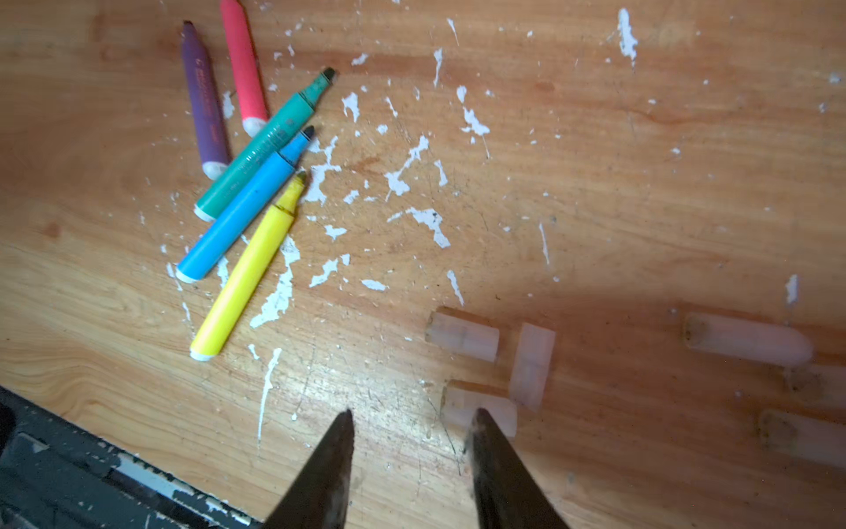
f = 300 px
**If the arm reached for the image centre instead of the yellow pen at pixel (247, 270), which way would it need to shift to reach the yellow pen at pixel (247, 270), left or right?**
Left.

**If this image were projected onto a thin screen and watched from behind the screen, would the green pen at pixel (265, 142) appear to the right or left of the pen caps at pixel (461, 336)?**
Right.

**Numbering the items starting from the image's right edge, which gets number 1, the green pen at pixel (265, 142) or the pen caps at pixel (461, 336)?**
The pen caps.

